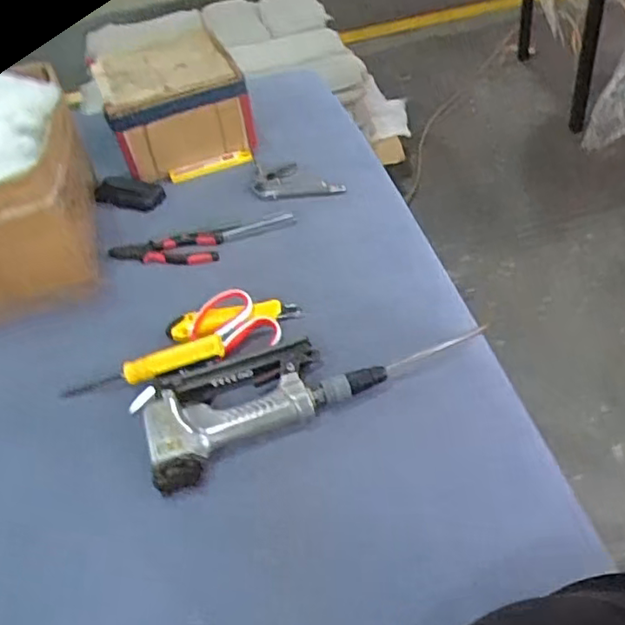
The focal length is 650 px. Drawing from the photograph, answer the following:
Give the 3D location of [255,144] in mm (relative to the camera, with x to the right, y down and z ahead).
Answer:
(-93, -276, 1067)

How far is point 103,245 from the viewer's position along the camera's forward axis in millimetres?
942

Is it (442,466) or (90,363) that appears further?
(90,363)

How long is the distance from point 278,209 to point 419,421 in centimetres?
41.9

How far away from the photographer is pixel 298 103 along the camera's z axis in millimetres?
1117

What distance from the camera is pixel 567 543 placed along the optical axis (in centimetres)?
56.8

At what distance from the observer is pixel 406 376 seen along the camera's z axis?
27.55 inches

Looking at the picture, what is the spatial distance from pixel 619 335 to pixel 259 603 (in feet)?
4.772

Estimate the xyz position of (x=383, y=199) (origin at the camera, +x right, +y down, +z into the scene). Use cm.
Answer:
(10.3, -16.3, 93.6)

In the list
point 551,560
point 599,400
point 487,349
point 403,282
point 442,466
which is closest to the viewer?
point 551,560

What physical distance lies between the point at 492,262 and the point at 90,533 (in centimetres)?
157.4

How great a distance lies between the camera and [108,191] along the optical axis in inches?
39.06

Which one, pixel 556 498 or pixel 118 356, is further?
pixel 118 356

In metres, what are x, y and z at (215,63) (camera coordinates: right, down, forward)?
(-0.159, -0.407, 1.061)

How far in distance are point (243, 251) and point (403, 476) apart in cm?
40.5

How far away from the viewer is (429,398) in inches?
27.06

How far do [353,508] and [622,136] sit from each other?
69.10 inches

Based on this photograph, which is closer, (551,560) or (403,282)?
(551,560)

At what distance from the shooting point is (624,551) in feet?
4.119

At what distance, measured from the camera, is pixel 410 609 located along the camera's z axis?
0.537 m

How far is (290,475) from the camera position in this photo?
2.072ft

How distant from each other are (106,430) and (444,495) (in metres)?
0.353

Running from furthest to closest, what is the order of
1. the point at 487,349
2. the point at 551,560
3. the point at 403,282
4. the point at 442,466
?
the point at 403,282 → the point at 487,349 → the point at 442,466 → the point at 551,560
